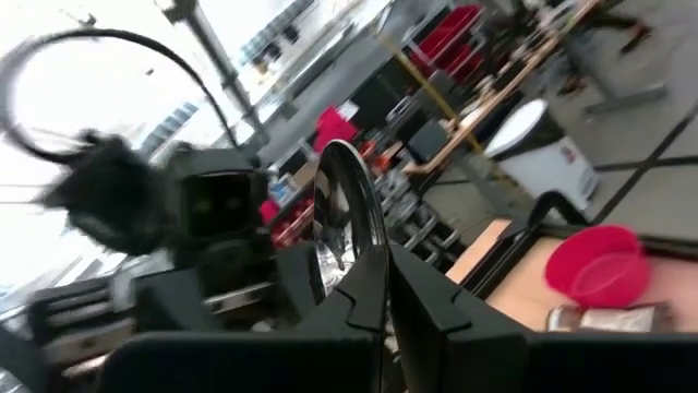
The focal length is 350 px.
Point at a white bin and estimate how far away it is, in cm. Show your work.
Position in the image: (539, 156)
Edge pixels: (506, 120), (590, 195)
Apparent size = sqrt((590 - 506)**2 + (195 - 120)**2) = 113 px
Physical size ~ 65.1 cm
Depth = focal length * physical size / apparent size = 350 * 65.1 / 113 = 201.6 cm
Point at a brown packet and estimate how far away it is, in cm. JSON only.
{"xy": [646, 318], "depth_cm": 36.8}
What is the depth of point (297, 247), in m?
0.216
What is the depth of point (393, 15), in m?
4.828
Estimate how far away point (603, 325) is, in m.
0.388
